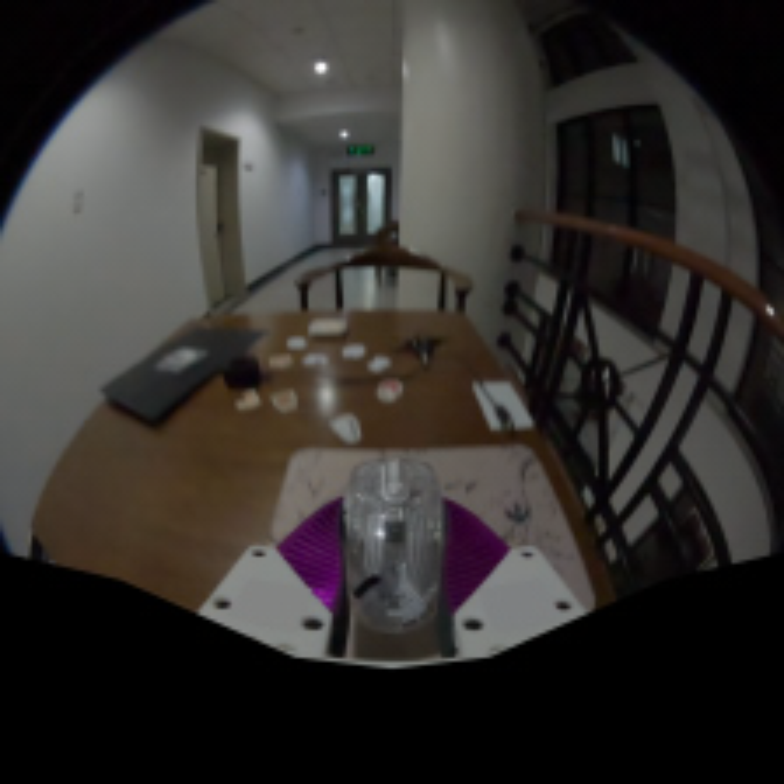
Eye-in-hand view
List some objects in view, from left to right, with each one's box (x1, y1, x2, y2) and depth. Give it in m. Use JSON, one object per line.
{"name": "black laptop", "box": [102, 329, 262, 424], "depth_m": 0.444}
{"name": "small black box", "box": [224, 357, 262, 388], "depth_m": 0.412}
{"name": "floral placemat", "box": [273, 444, 595, 609], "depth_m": 0.278}
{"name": "wooden chair", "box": [294, 245, 472, 312], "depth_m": 1.278}
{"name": "small white packet", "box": [329, 413, 360, 444], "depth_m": 0.359}
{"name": "small white packet", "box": [343, 343, 368, 360], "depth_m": 0.522}
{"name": "small white packet", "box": [368, 354, 392, 374], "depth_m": 0.493}
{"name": "white notepad", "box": [472, 382, 536, 430], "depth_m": 0.419}

